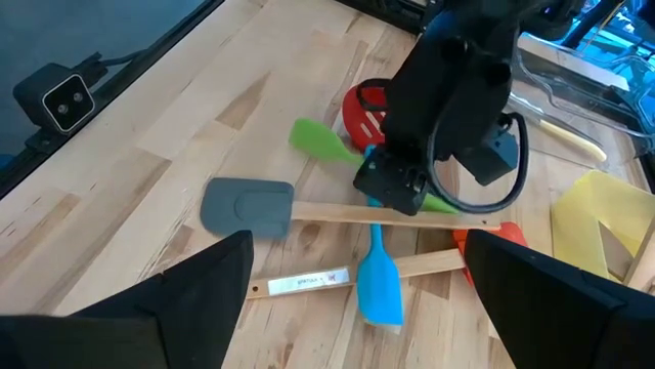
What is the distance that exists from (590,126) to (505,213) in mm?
305

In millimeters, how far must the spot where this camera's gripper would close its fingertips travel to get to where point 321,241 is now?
227

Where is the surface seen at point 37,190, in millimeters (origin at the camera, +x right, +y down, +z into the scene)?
(-261, 4, 289)

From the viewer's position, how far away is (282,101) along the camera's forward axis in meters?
0.422

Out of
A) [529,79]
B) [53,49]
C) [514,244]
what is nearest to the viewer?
[514,244]

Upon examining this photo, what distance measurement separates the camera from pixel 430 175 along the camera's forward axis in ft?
0.818

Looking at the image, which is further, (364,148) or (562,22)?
(364,148)

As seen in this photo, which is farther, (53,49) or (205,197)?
(53,49)

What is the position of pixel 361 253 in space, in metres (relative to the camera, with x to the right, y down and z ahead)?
(0.028, 0.069, 0.336)

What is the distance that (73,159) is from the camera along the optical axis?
0.312 metres

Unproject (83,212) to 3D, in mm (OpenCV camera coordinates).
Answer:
(-220, 24, 289)

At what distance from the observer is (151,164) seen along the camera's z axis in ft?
1.080

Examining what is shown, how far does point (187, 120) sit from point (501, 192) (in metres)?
0.397

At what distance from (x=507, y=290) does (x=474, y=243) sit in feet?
0.060

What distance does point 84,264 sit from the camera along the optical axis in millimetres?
268

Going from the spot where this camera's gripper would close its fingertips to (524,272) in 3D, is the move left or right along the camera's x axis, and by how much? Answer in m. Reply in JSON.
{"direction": "right", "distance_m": 0.035}

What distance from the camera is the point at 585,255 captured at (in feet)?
1.135

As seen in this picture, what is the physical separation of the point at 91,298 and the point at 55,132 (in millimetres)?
161

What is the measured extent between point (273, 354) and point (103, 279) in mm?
150

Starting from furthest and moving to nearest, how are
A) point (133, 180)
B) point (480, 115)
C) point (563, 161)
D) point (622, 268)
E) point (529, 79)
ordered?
1. point (529, 79)
2. point (563, 161)
3. point (622, 268)
4. point (133, 180)
5. point (480, 115)

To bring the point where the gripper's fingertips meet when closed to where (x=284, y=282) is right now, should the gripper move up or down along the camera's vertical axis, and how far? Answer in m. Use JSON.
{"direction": "down", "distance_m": 0.066}

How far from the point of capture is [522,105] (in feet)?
1.789

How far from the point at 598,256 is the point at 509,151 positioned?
0.522 feet

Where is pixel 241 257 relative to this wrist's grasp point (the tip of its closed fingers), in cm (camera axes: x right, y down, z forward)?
(-3.7, 0.2, -1.5)

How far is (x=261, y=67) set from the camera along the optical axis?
44.7 cm

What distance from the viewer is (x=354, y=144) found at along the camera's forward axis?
41.1 cm

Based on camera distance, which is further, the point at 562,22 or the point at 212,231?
the point at 212,231
